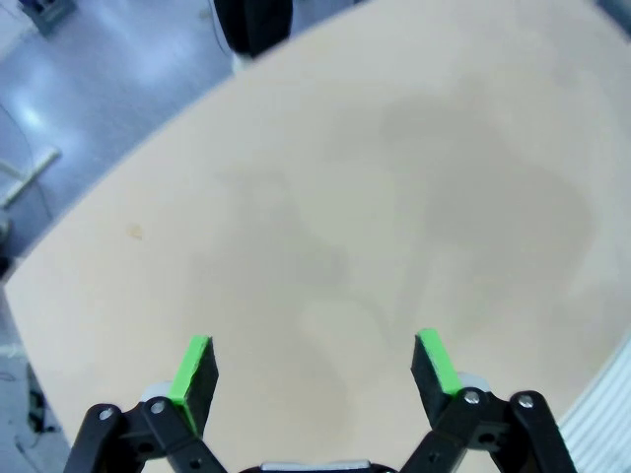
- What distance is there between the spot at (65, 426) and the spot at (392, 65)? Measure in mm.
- 655 millimetres.
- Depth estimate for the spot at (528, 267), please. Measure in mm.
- 360 millimetres.
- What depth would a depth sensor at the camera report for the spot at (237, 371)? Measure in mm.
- 357 millimetres.
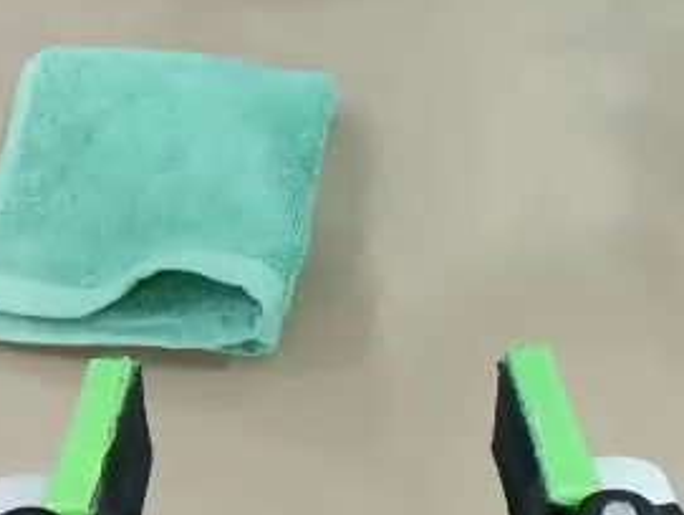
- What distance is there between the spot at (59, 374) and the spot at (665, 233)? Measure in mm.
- 311 millimetres.
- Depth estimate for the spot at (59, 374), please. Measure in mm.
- 405 millimetres.
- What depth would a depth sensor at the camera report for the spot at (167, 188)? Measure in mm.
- 466 millimetres.
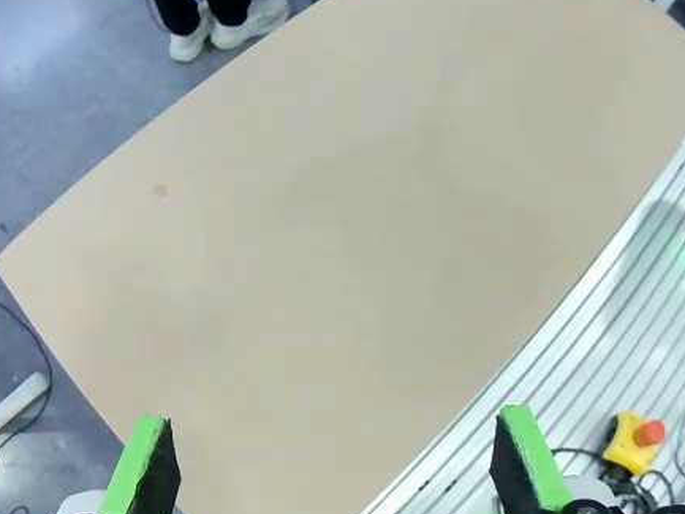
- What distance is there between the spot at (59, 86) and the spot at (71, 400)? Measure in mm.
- 1140 millimetres.
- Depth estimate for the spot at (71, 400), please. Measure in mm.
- 1563 millimetres.
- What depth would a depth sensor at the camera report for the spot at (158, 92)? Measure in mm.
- 1880 millimetres.
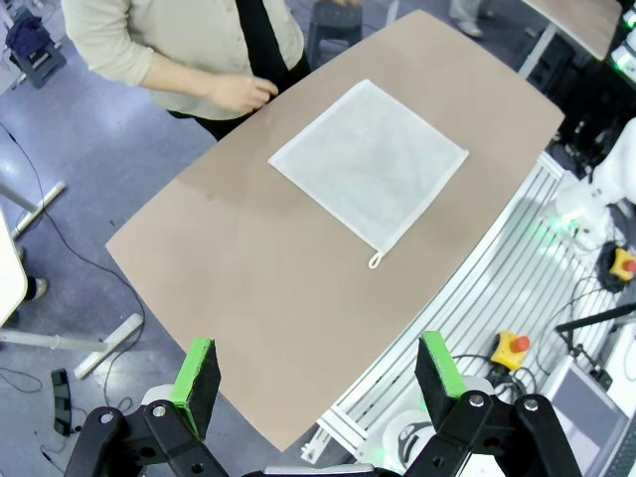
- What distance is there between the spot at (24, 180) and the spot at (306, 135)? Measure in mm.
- 2168 millimetres.
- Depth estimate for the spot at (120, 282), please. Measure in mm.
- 1633 millimetres.
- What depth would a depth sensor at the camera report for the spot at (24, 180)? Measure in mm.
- 1813 millimetres.
